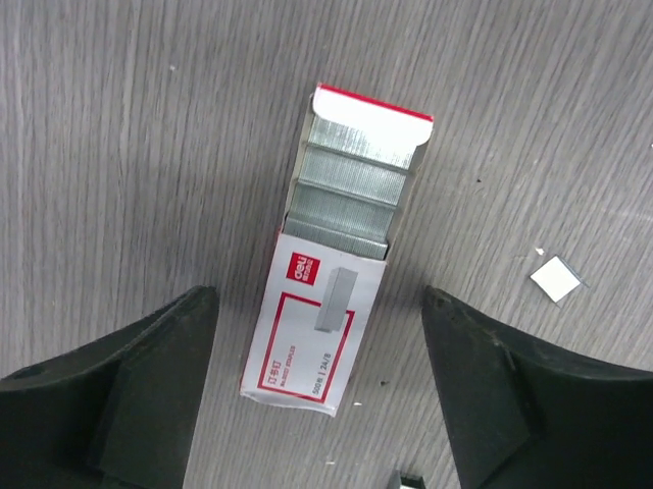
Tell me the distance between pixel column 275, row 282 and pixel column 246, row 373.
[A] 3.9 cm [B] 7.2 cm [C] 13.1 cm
A
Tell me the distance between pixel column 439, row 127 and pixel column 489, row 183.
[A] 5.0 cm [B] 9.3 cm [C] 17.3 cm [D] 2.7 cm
D
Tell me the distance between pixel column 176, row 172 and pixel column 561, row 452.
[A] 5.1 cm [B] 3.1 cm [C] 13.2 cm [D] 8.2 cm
C
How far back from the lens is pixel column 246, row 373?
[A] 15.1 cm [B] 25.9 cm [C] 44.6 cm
A
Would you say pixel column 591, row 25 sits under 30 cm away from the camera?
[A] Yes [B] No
A
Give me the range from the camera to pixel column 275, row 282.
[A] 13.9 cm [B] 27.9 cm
A
